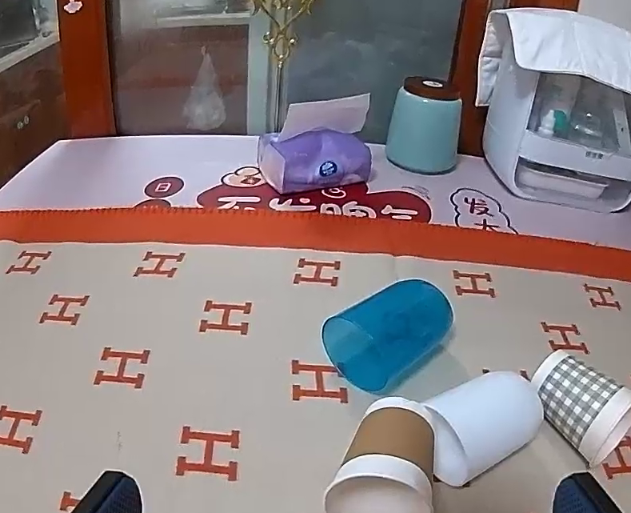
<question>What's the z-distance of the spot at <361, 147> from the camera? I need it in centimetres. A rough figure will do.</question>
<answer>around 68 cm</answer>
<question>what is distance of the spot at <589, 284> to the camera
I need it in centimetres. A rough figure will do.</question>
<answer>around 54 cm</answer>
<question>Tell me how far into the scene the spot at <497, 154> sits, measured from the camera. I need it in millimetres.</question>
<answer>around 736 mm</answer>
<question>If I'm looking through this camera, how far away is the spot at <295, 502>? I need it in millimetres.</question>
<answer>around 307 mm</answer>
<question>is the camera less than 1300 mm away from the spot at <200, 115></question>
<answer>yes</answer>
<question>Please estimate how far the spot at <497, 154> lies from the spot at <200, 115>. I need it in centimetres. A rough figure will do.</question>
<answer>around 52 cm</answer>
